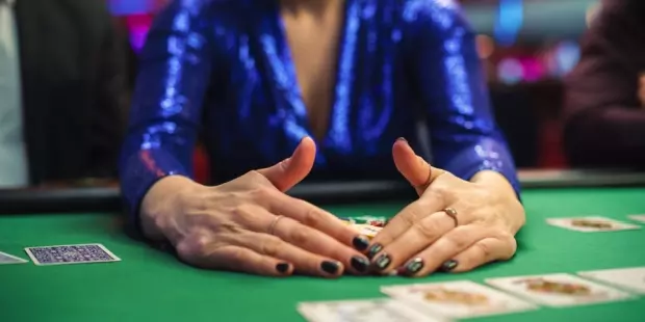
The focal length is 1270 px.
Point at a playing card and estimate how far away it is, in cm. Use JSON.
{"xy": [456, 299], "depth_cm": 76.4}
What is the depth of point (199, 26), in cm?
112.4
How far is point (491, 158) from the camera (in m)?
1.040
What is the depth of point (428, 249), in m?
0.843
